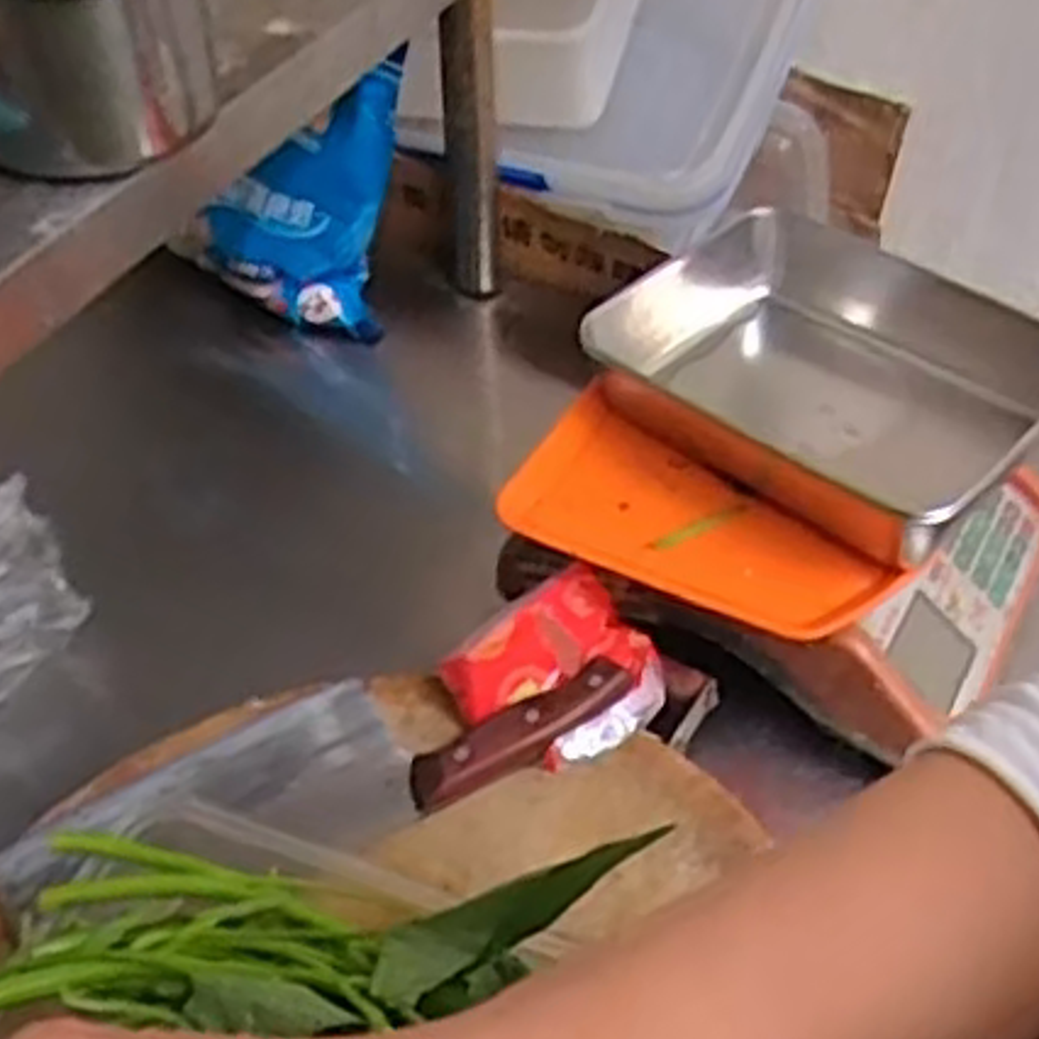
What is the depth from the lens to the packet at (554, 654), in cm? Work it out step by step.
Opposite edges: (461, 719), (611, 600)
True size parallel to the image plane ≈ 10.2 cm
Size in pixels = √((611 - 461)² + (719 - 600)²) = 191 px
Focal length ≈ 1370 px
Depth = focal length · true size / size in pixels = 1370 · 10.2 / 191 = 73.2 cm
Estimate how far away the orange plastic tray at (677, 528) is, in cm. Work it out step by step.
Opposite edges: (535, 445), (843, 630)
True size parallel to the image plane ≈ 19.0 cm
Size in pixels = √((843 - 535)² + (630 - 445)²) = 359 px
Depth = focal length · true size / size in pixels = 1370 · 19.0 / 359 = 72.5 cm
